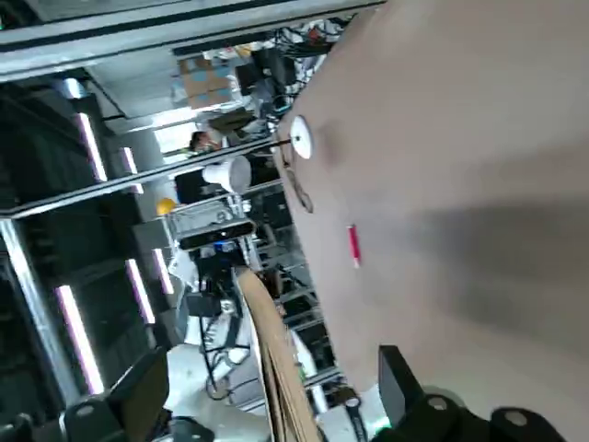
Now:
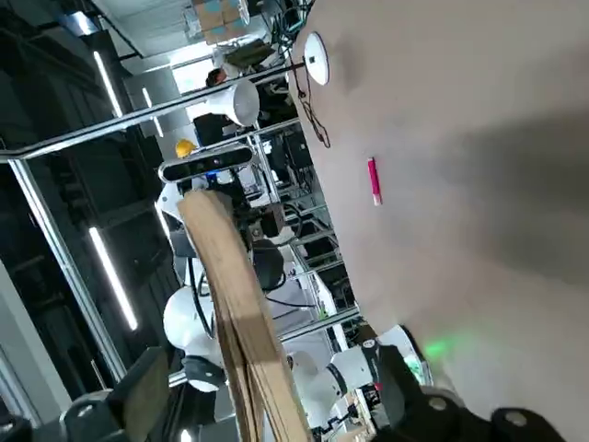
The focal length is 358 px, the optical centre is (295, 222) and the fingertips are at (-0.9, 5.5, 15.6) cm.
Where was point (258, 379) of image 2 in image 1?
[290, 409]
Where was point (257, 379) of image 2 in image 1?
[289, 409]
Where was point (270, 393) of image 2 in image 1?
[298, 420]
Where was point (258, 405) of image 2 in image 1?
[287, 427]
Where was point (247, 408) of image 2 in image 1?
[280, 428]
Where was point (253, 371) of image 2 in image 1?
[285, 401]
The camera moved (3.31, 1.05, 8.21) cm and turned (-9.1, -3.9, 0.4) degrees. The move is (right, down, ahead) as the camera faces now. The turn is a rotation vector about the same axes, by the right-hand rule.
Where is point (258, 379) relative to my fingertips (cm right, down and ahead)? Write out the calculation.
In image 1: (290, 409)
Lens distortion: small
Without the rotation = (290, 409) rotated by (9.1, 3.9, -0.4) degrees = (315, 342)
Parallax in x = 315 − 258 = 57 px
Pixels from centre = 315 − 295 = 20 px
Depth = (focal length × move right − pixels from centre × move ahead) / parallax = (358 × 3.31 − 20 × 8.21) / 57 = (1184.98 − 164.2) / 57 = 1020.78 / 57 = 17.9 cm
Right of the camera = (x − centre x) × depth / focal length = (258 − 295) × 17.9 / 358 = -1.8 cm
Down from the camera = (y − centre y) × depth / focal length = (379 − 222) × 17.9 / 358 = 7.8 cm
Offset = (right, down, depth) − fingertips = (-1.8, 7.8, 17.9) − (-0.9, 5.5, 15.6) = (-0.9, 2.3, 2.3) cm
Would closing now pinch that exact spot? no
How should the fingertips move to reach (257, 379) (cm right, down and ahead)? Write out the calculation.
In image 1: (289, 409)
Lens distortion: small
Without the rotation = (289, 409) rotated by (9.1, 3.9, -0.4) degrees = (314, 342)
Parallax in x = 314 − 257 = 57 px
Pixels from centre = 314 − 295 = 19 px
Depth = (focal length × move right − pixels from centre × move ahead) / parallax = (358 × 3.31 − 19 × 8.21) / 57 = (1184.98 − 155.99) / 57 = 1028.99 / 57 = 18.1 cm
Right of the camera = (x − centre x) × depth / focal length = (257 − 295) × 18.1 / 358 = -1.9 cm
Down from the camera = (y − centre y) × depth / focal length = (379 − 222) × 18.1 / 358 = 7.9 cm
Offset = (right, down, depth) − fingertips = (-1.9, 7.9, 18.1) − (-0.9, 5.5, 15.6) = (-1.0, 2.4, 2.5) cm
Would closing now pinch that exact spot? no
